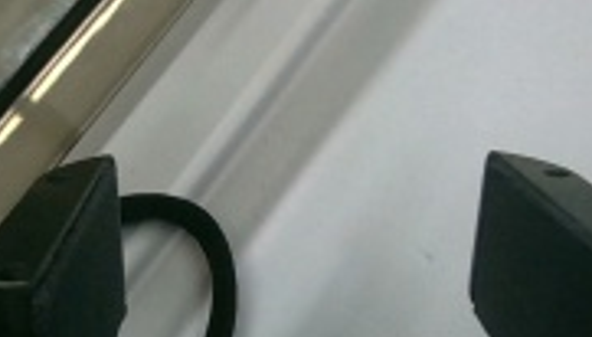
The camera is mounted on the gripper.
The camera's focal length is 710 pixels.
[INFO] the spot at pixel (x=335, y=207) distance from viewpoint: 0.153 m
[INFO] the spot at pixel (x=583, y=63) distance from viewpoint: 0.167 m
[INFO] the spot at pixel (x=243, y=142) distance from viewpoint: 0.160 m
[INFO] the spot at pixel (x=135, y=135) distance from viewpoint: 0.161 m
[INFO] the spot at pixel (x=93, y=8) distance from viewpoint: 0.109 m
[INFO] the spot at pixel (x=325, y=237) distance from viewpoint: 0.151 m
